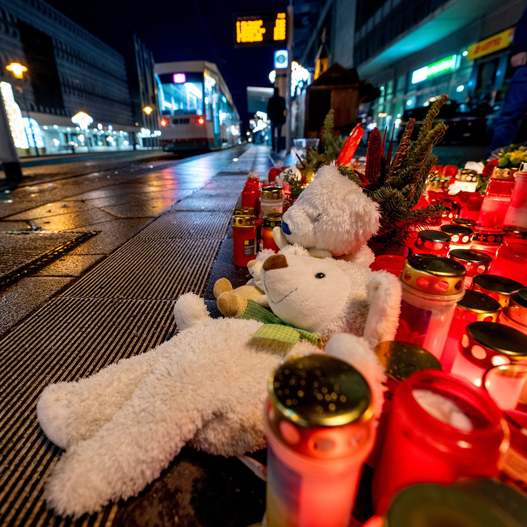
the red candle jar @ (437, 436) depth from viewpoint	19.7 centimetres
the red candle jar @ (437, 436) → the white teddy bear @ (208, 380) length	16.6 centimetres
camera depth of the green checkered bow	32.1 centimetres
camera-to-white teddy bear @ (208, 380) distance	28.9 centimetres
point (417, 161) camera depth	40.2 centimetres
distant one of point (312, 309), point (310, 417)	Point (312, 309)
point (323, 223) distance to camera	38.0 centimetres
